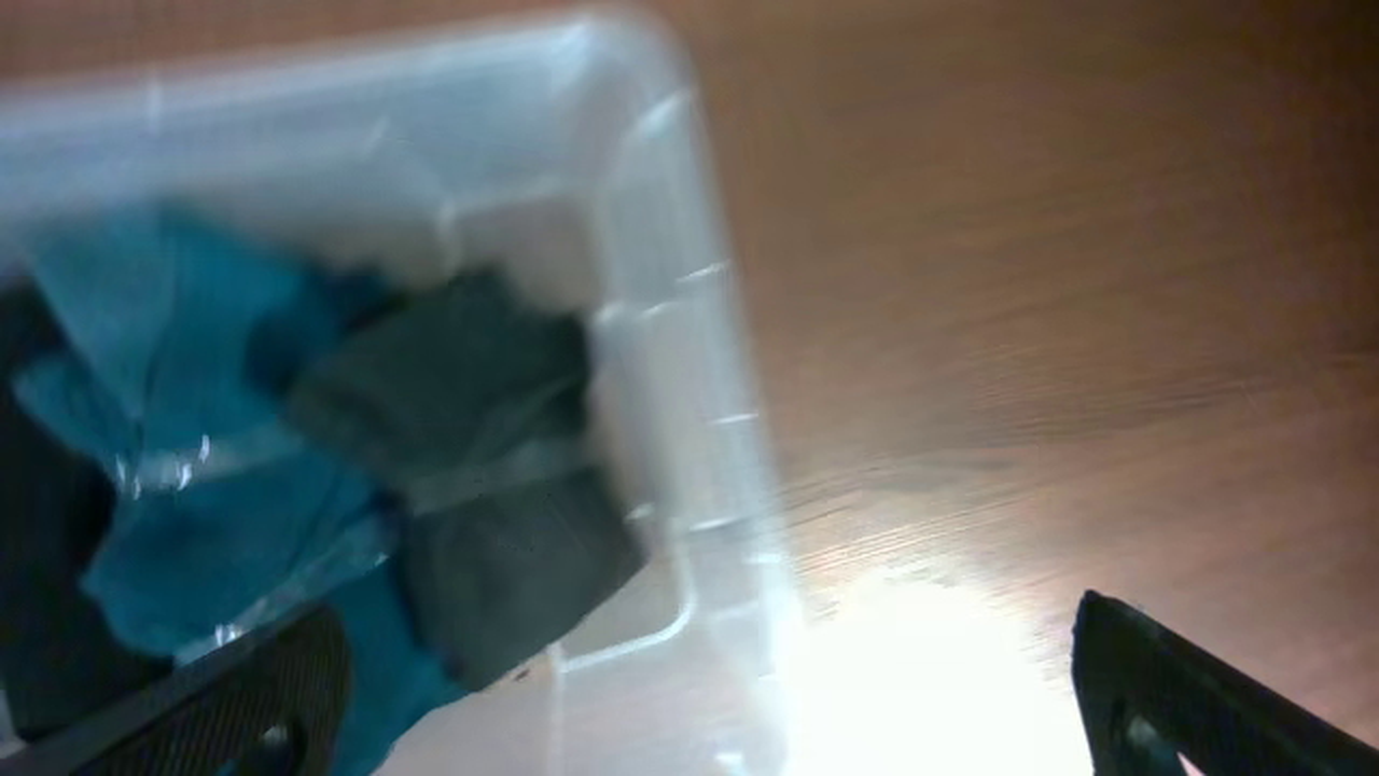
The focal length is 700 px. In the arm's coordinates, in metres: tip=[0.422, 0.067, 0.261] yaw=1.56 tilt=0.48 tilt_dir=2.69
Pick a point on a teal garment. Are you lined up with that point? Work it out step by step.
Teal garment: at (194, 311)
Going straight down, the gripper lands at: (577, 462)
Offset right in the picture ≈ -0.143 m
Offset up in the picture ≈ 0.059 m
Picture right, in the arm's axes = (cos(yaw), sin(yaw)) = (cos(1.56), sin(1.56)) = (0.011, 1.000)
Picture up, in the arm's axes = (-sin(yaw), cos(yaw)) = (-1.000, 0.011)
Move = offset right × picture right + offset up × picture up = -0.143 × (0.011, 1.000) + 0.059 × (-1.000, 0.011) = (-0.061, -0.142) m
Target = tip + move = (0.422, 0.067) + (-0.061, -0.142) = (0.361, -0.075) m
Distance to move = √((-0.061)² + (-0.142)²) = 0.155 m
Lined up (within 0.02 m)? 0.155 ≥ 0.02, so no
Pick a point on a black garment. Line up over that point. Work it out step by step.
Black garment: at (442, 399)
Going straight down, the gripper lands at: (577, 462)
Offset right in the picture ≈ -0.053 m
Offset up in the picture ≈ 0.027 m
Picture right, in the arm's axes = (cos(yaw), sin(yaw)) = (cos(1.56), sin(1.56)) = (0.011, 1.000)
Picture up, in the arm's axes = (-sin(yaw), cos(yaw)) = (-1.000, 0.011)
Move = offset right × picture right + offset up × picture up = -0.053 × (0.011, 1.000) + 0.027 × (-1.000, 0.011) = (-0.028, -0.053) m
Target = tip + move = (0.422, 0.067) + (-0.028, -0.053) = (0.394, 0.014) m
Distance to move = √((-0.028)² + (-0.053)²) = 0.060 m
Lined up before moving (within 0.02 m)? 0.060 ≥ 0.02, so no
